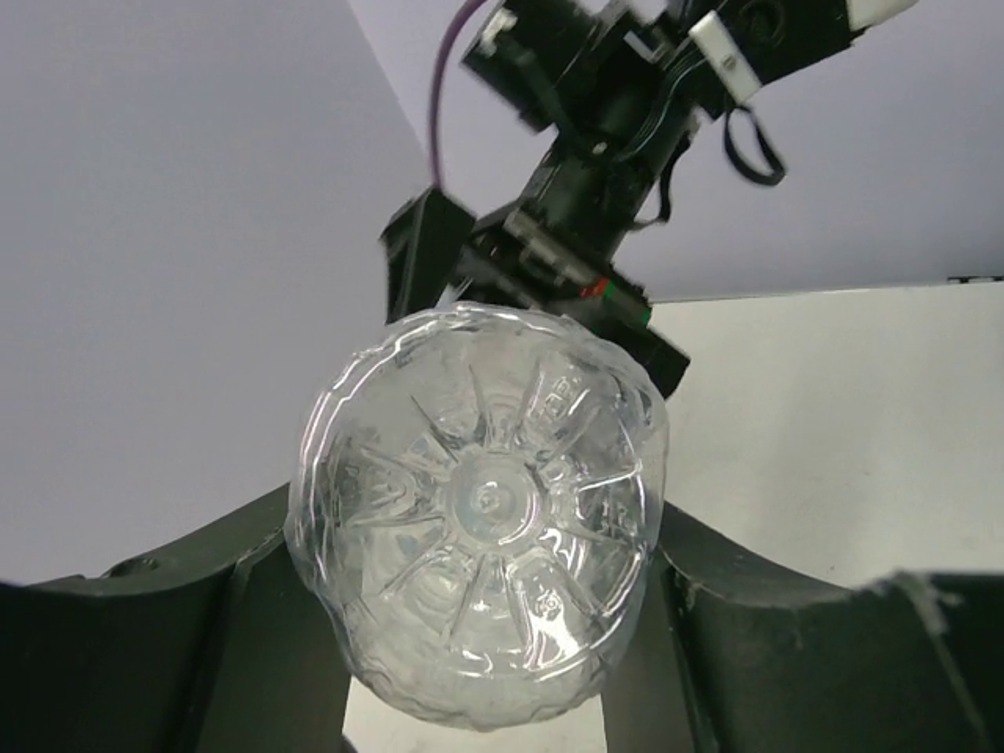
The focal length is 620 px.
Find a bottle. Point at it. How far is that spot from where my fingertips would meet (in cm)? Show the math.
Where the fingertips would meet: pixel (478, 454), depth ≈ 14.9 cm
Bottle: pixel (476, 493), depth ≈ 9.3 cm
Forward = object depth - fingertip depth = 9.3 - 14.9 = -5.6 cm
Right of the fingertips ≈ 0.2 cm
Down from the fingertips ≈ -0.1 cm
Total distance = √(forward² + right² + down²) = √((-5.6)² + 0.2² + (-0.1)²) = 5.6 cm
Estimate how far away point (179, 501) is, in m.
0.647
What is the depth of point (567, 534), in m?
0.092
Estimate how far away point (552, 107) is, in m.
0.290
